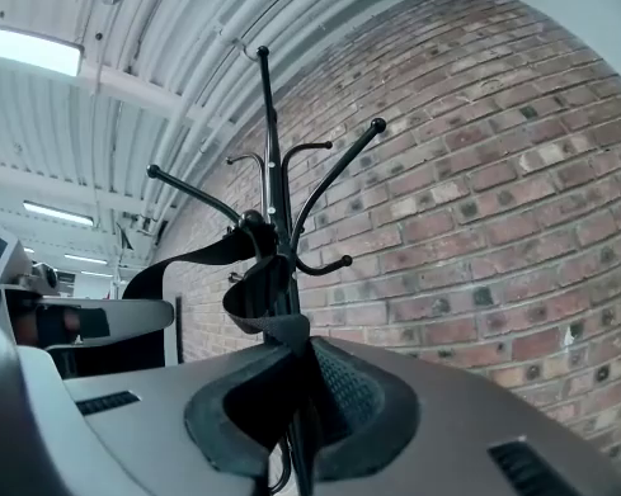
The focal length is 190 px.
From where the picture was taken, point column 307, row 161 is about 26.8 in away.
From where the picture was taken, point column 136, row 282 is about 4.9 in away.
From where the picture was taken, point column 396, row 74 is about 18.7 in away.
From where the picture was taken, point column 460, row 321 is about 12.7 in away.
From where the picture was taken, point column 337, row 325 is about 19.9 in away.
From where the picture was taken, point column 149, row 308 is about 4.5 in away.
